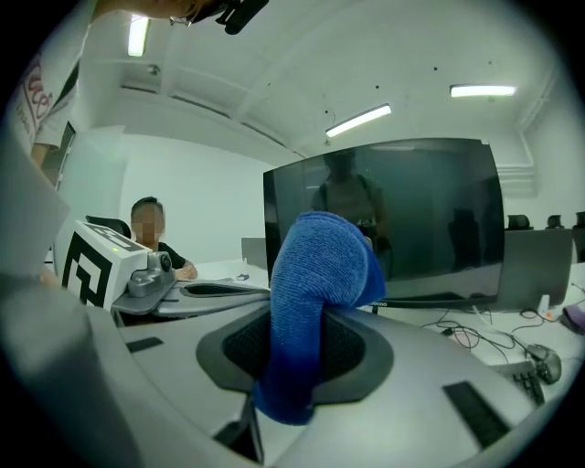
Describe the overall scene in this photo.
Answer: This is a wide-angle view of a white-walled office with lit ceiling lamps. A gripper holds a bent piece of blue fabric in front of a large dark screen, and a person sits at the left near a white box with a black marker pattern. Cables, a keyboard and a mouse lie on the desk at the right.
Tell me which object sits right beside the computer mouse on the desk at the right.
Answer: A black keyboard is next to the computer mouse.
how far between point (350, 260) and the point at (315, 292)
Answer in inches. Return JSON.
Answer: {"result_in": 1.2}
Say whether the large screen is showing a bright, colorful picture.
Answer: No, it's dark with only reflections.
